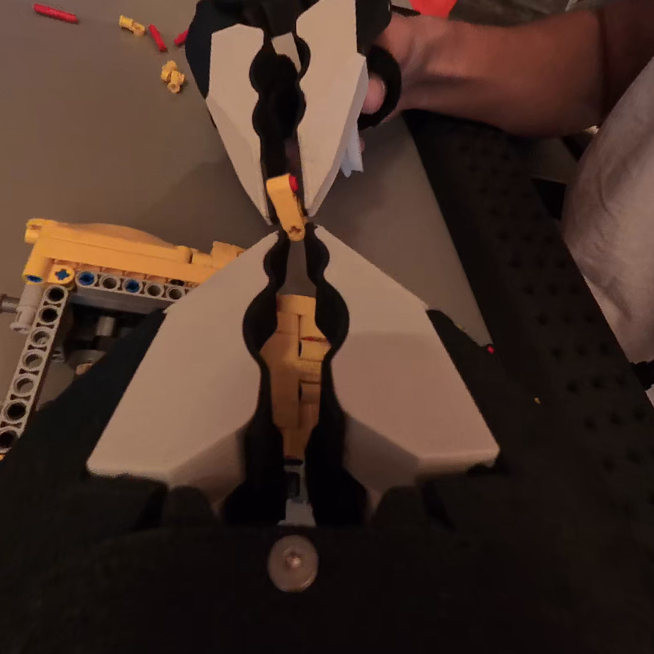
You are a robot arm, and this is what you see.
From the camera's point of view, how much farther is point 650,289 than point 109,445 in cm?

23.4 centimeters.

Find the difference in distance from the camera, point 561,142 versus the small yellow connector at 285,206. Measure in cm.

34.6 centimeters.

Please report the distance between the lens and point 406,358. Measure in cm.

8.6 centimeters.

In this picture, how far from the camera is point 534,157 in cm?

44.4 centimeters.

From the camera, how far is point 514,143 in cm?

41.0 centimeters.

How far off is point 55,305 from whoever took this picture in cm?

14.2 centimeters.

